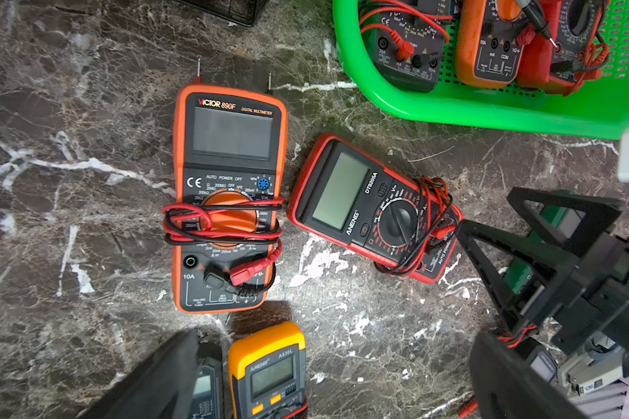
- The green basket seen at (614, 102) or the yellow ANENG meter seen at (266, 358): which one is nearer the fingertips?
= yellow ANENG meter
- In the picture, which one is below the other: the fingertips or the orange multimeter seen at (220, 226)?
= the fingertips
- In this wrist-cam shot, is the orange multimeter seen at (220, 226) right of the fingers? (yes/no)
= no
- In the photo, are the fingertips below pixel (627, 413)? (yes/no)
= no
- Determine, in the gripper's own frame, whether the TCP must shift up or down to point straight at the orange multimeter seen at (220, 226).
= down
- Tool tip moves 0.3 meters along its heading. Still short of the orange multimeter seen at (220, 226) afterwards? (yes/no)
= no
